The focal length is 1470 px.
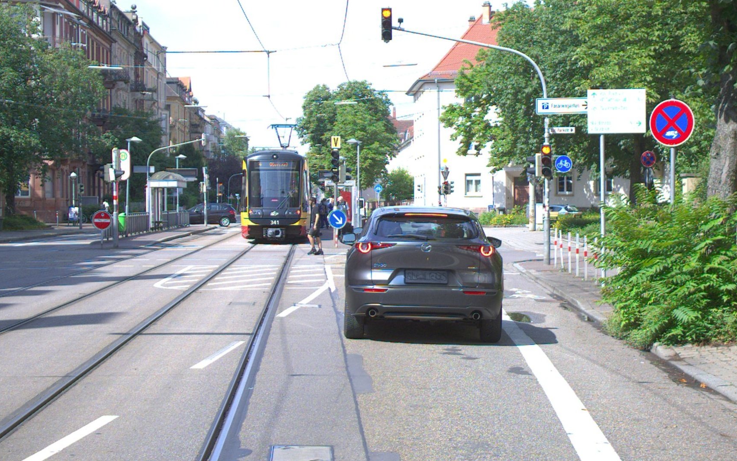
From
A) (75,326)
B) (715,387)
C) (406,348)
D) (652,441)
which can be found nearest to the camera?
(652,441)

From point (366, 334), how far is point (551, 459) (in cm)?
759

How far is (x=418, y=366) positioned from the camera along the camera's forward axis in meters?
14.0

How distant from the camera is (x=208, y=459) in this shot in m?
8.87

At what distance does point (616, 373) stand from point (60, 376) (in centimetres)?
523

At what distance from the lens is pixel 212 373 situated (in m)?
13.1

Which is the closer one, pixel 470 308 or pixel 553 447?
pixel 553 447

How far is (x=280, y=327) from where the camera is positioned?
18063mm

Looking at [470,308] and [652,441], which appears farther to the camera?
[470,308]

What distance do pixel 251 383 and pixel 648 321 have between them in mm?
6395

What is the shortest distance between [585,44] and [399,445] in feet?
155

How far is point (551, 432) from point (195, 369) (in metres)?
4.42

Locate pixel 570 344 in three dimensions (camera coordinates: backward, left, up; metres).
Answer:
(-17.03, -2.34, -1.32)

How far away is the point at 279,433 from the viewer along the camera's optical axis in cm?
989

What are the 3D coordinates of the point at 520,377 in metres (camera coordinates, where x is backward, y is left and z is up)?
(-13.47, -1.39, -1.33)

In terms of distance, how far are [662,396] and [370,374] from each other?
259 cm

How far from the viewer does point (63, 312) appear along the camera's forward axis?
2025 centimetres

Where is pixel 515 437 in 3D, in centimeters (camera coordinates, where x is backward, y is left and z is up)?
(-991, -99, -138)

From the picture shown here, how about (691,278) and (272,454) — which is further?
(691,278)

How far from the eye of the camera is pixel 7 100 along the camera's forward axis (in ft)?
227

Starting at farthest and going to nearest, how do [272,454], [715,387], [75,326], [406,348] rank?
[75,326] > [406,348] > [715,387] > [272,454]

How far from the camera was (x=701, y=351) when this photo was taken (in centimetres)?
1597

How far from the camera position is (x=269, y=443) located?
9374 millimetres
